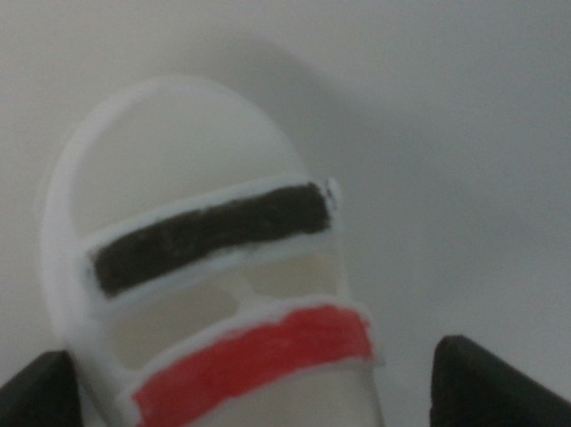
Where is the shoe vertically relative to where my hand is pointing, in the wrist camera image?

About 2.4 cm up.

